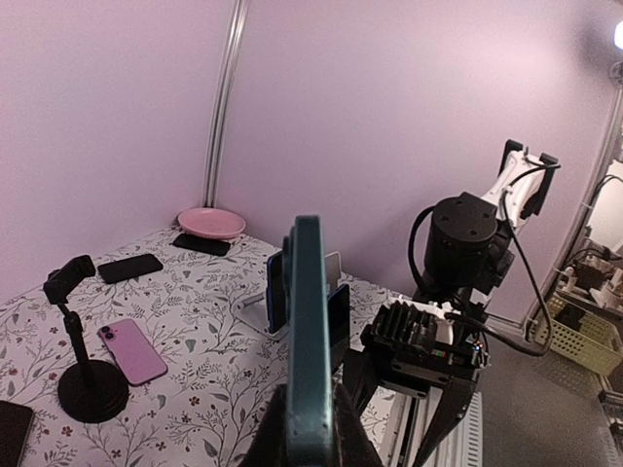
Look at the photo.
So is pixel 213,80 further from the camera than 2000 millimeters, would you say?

nope

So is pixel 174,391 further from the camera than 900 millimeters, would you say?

nope

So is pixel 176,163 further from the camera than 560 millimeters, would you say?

yep

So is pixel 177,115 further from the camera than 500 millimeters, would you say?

yep

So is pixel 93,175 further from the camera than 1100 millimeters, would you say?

nope

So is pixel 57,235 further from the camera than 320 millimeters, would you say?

yep

